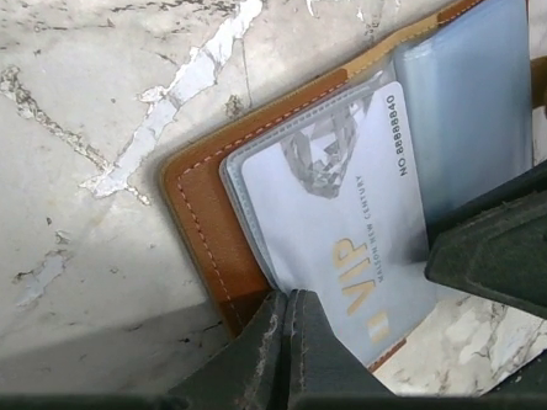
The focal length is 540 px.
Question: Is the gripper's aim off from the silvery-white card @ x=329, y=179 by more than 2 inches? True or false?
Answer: False

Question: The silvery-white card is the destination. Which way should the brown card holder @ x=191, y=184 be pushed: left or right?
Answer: right

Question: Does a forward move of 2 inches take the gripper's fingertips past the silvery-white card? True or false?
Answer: True

